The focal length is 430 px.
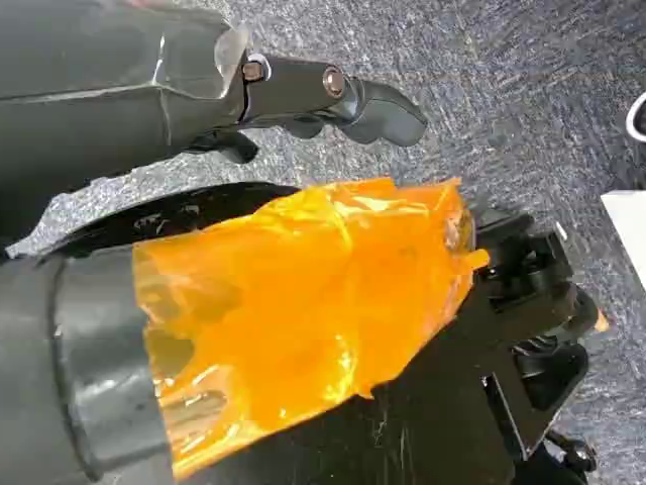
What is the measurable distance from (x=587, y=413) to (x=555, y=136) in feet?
1.138

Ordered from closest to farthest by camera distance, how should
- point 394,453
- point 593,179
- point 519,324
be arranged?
point 394,453 < point 519,324 < point 593,179

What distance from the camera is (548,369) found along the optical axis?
0.207m

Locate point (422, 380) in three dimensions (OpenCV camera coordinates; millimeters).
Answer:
(32, 45, 142)

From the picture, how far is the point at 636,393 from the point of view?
52.4cm

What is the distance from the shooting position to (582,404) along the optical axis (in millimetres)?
548

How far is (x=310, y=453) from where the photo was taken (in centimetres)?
11.6

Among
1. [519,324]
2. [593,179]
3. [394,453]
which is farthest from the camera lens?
[593,179]

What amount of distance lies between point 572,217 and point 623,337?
155 millimetres

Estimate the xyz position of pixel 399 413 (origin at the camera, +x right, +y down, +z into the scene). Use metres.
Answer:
(0.023, 0.053, 0.133)

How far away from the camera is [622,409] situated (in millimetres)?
532

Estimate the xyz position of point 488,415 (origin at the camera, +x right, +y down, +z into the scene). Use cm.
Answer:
(5.9, 6.2, 15.5)

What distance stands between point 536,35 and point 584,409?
1.531 feet

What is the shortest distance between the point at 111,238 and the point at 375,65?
570 mm

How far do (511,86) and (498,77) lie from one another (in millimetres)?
20

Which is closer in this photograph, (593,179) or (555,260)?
(555,260)

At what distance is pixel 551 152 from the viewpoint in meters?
0.531

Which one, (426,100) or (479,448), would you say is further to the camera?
(426,100)

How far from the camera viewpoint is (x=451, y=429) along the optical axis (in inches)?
5.65

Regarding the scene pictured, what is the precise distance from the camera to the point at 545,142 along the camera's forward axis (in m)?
0.533

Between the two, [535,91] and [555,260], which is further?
[535,91]

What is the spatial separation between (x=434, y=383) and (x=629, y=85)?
0.520 m

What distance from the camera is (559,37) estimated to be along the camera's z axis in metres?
0.520
